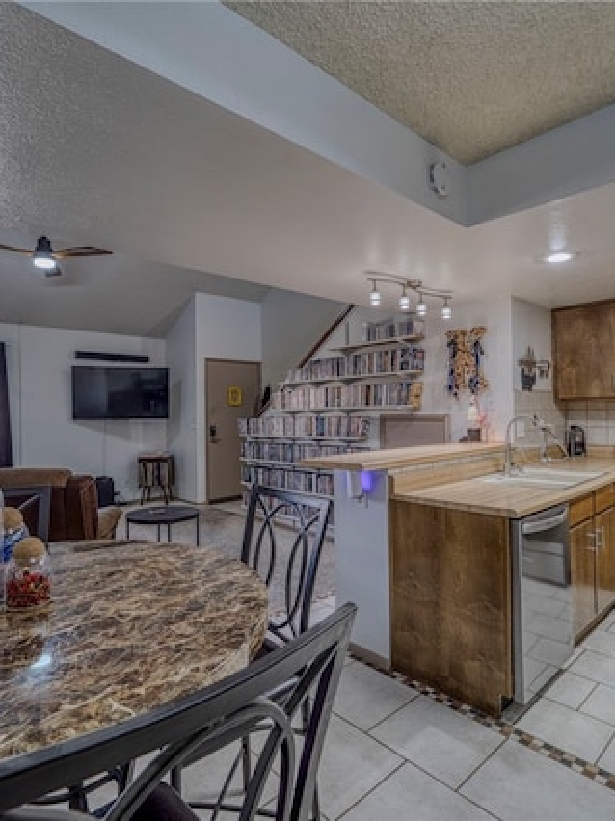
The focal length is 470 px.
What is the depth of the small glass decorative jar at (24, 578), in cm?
117.3
